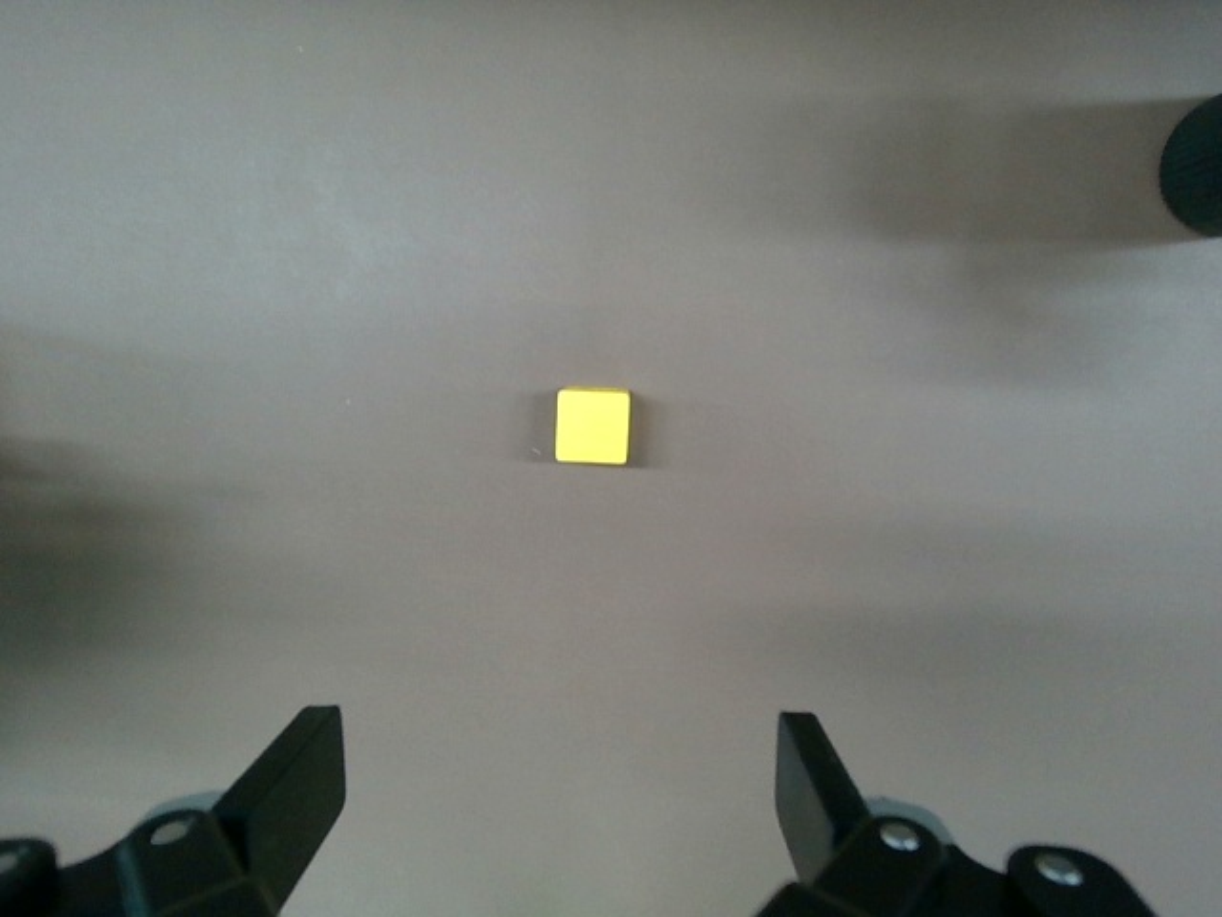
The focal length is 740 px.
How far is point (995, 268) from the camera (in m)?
0.534
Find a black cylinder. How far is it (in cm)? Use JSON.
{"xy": [1190, 170], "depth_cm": 48.6}
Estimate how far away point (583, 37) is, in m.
0.523
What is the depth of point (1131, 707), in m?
0.578
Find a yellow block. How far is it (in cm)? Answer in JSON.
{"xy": [592, 415], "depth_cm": 50.5}
